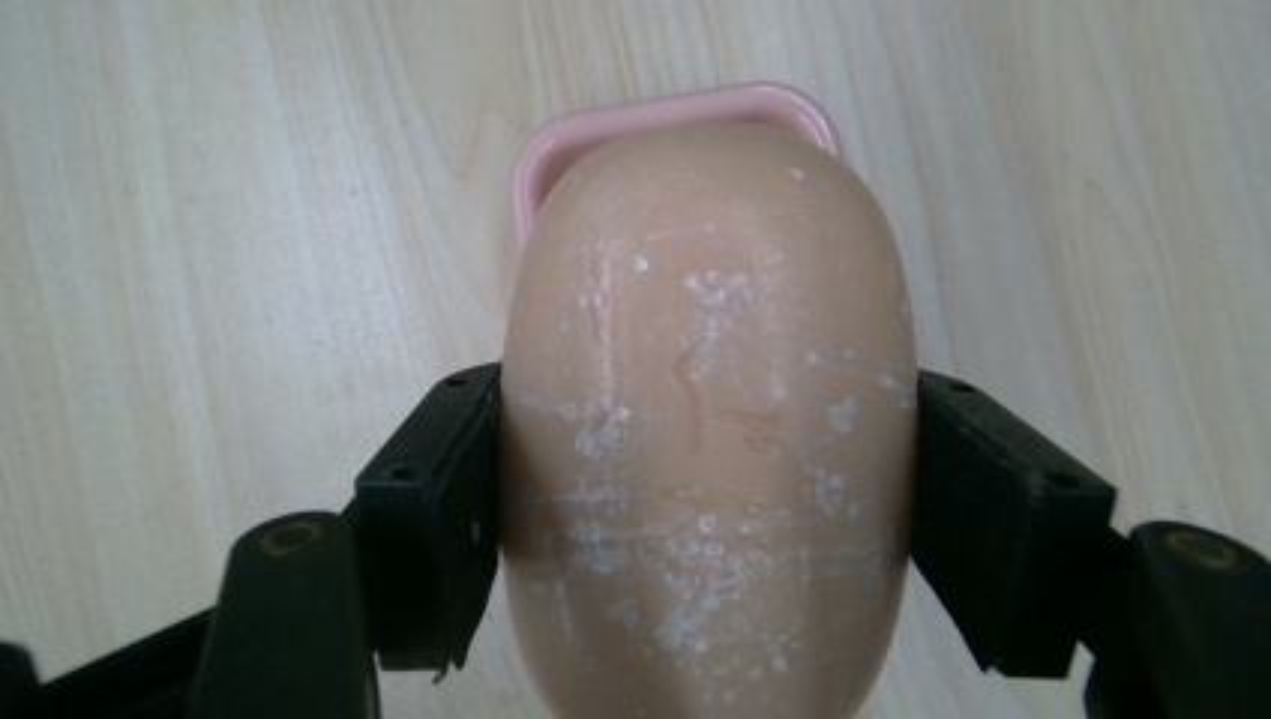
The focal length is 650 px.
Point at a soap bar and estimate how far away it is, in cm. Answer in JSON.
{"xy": [711, 369], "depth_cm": 7.2}
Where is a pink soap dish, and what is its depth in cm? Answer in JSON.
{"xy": [765, 103], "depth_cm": 16.5}
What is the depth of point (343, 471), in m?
0.193
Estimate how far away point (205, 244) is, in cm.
19.6
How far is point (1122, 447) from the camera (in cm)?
19.6
